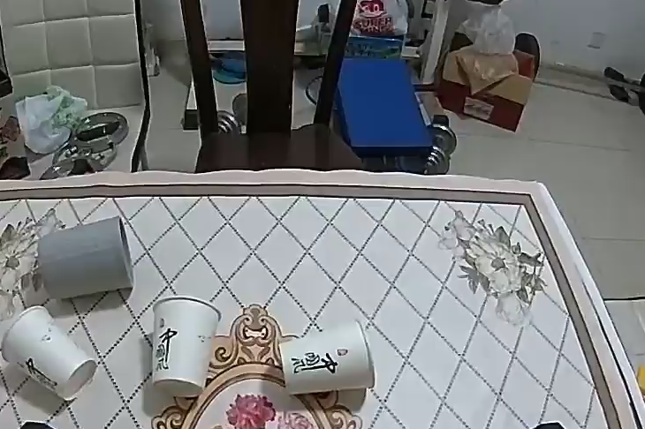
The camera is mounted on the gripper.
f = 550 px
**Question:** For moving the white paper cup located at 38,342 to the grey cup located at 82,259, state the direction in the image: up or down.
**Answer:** Up.

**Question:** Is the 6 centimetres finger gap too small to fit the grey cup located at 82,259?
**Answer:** Yes.

